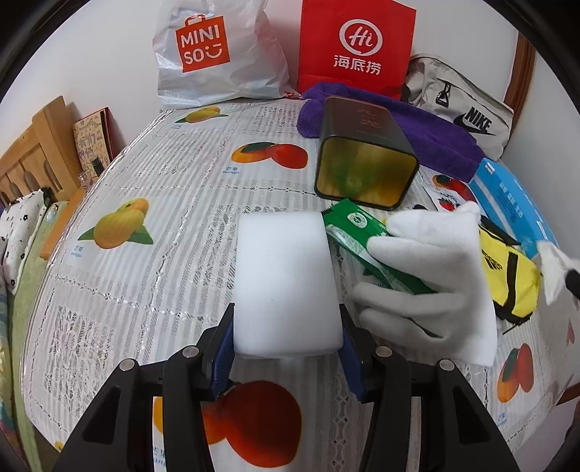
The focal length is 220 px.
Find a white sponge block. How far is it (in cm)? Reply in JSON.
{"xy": [286, 313], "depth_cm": 9.8}
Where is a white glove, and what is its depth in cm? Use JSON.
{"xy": [435, 246], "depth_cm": 10.3}
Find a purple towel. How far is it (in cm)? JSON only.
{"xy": [446, 148], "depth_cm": 21.9}
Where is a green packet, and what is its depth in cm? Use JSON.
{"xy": [349, 225], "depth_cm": 16.4}
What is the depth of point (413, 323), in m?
0.107
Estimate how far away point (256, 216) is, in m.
0.127
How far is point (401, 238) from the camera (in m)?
0.118
